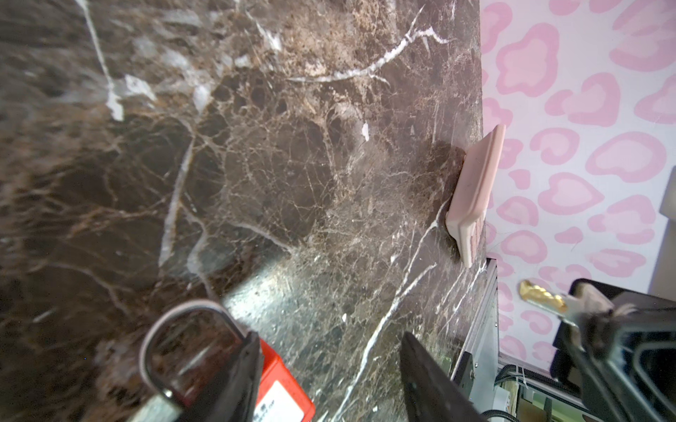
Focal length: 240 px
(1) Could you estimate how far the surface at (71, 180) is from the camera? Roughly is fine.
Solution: 3 inches.
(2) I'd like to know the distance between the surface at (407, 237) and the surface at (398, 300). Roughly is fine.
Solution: 2 inches.
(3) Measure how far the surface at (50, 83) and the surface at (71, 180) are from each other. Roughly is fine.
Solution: 1 inch.
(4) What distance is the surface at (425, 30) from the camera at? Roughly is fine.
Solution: 8 inches.
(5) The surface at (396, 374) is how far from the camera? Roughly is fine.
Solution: 9 inches.
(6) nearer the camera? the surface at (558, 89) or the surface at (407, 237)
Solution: The surface at (407, 237).
